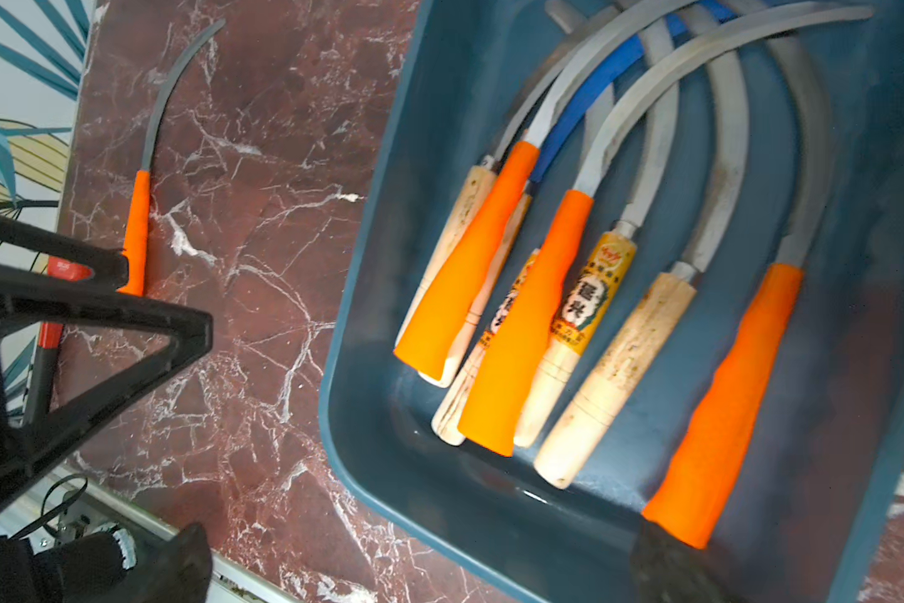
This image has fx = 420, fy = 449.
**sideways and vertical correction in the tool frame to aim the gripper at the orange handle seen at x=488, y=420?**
3.7 centimeters right, 6.8 centimeters down

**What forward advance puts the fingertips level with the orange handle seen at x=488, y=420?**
11.7 centimeters

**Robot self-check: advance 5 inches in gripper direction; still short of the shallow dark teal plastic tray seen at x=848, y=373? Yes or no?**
No

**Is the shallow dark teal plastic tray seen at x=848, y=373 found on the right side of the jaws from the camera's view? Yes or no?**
Yes

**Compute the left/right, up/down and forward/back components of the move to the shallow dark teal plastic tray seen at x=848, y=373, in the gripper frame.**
18.9 centimeters right, 2.1 centimeters down, 9.3 centimeters forward

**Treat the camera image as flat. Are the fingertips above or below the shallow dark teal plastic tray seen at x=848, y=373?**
Below

